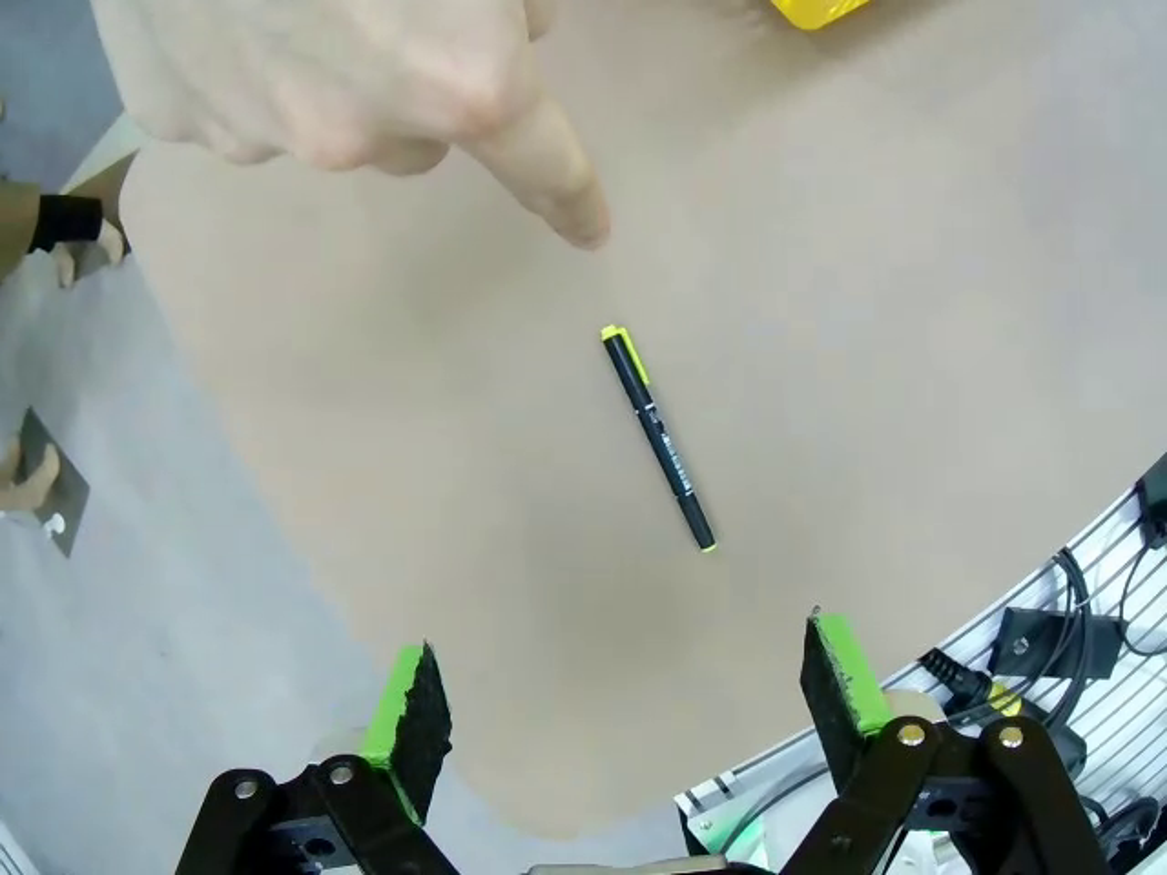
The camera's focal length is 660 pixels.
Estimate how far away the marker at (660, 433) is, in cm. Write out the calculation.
Physical size ~ 13.4 cm
Endpoints: (609, 325), (714, 548)
Apparent size = sqrt((714 - 609)**2 + (548 - 325)**2) = 246 px
Depth = focal length * physical size / apparent size = 660 * 13.4 / 246 = 36.0 cm
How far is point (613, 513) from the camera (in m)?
0.368
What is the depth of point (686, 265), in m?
0.347
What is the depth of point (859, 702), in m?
0.103
